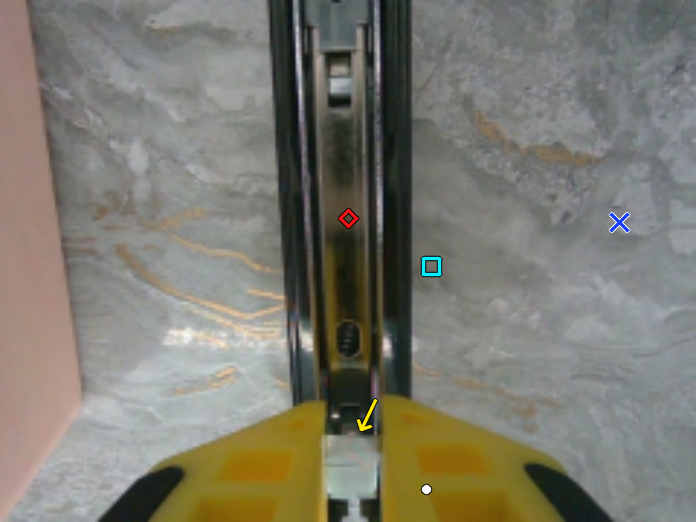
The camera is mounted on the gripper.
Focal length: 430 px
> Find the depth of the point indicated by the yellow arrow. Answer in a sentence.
The point indicated by the yellow arrow sits 9.9cm from the camera.
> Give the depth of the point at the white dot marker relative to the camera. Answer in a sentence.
The point at the white dot marker has a depth from the camera of 5.8cm.
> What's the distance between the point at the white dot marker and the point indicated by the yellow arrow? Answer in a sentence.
The point at the white dot marker and the point indicated by the yellow arrow are 4.2cm apart.
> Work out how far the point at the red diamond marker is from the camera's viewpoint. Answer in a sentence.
The camera is separated from the point at the red diamond marker by 8.9cm.
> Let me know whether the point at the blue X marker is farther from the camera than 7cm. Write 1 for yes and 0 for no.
1
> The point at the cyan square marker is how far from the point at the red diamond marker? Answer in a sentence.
The distance separating the point at the red diamond marker and the point at the cyan square marker is roughly 4.1cm.
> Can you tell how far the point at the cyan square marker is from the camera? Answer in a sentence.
The estimated depth of the point at the cyan square marker from the camera is 12.2cm.
